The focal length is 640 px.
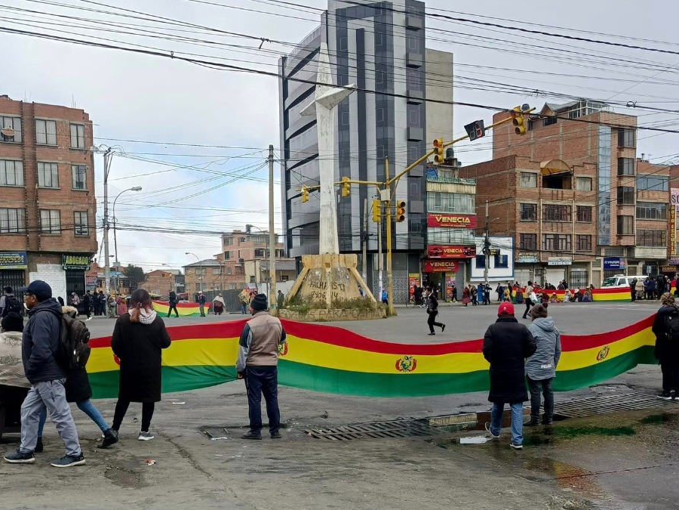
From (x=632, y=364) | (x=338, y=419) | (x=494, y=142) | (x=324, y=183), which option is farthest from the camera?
(x=494, y=142)

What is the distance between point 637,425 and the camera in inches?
331

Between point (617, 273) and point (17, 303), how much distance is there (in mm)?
64214

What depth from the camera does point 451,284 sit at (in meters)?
56.0

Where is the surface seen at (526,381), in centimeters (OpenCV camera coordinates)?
(258, 175, 866)

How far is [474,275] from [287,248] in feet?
73.4

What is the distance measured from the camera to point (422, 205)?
5599 cm

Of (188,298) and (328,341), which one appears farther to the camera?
(188,298)

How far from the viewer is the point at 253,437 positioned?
7574mm

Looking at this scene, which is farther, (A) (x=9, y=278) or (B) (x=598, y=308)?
(A) (x=9, y=278)

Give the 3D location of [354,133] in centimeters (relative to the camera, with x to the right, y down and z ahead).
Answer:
(133, -1081, 5666)

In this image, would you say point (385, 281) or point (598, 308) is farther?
point (385, 281)

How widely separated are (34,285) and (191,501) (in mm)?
2685

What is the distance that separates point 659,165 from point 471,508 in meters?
69.0

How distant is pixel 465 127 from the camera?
17.1 m

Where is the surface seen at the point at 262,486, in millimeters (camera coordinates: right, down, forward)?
(-655, 1991, 5511)

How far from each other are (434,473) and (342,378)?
311 centimetres

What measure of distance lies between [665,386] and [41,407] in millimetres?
9157

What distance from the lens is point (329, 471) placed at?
6.14 m

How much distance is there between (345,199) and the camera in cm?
5651

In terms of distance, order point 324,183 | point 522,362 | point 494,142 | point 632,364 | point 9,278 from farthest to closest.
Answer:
point 494,142
point 9,278
point 324,183
point 632,364
point 522,362

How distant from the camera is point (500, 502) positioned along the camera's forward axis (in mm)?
5381

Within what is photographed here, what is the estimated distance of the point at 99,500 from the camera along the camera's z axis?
4983 mm
